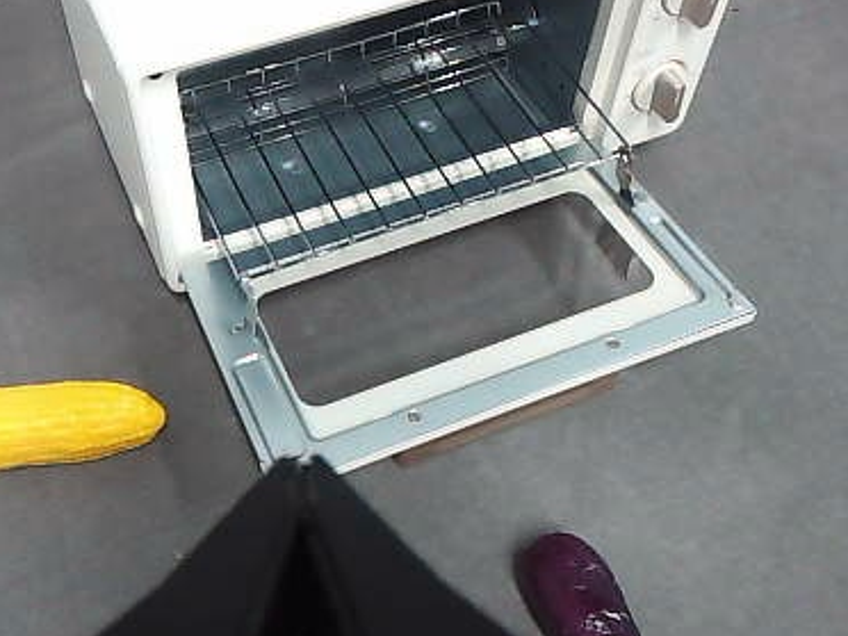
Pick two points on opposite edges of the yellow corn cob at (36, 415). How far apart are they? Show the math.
Real span ~ 4.3 cm
Edge pixels: (34, 386), (40, 463)
Span in the image = sqrt((40 - 34)**2 + (463 - 386)**2) = 77 px
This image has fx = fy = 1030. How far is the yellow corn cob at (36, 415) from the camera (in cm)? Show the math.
Depth = focal length * real span / span in the image = 1030 * 4.3 / 77 = 57.5 cm
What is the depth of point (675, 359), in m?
0.621
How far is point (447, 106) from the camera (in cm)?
71.2
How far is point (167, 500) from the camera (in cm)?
57.4
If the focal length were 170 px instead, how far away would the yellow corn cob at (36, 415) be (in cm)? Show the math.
Depth = focal length * real span / span in the image = 170 * 4.3 / 77 = 9.5 cm
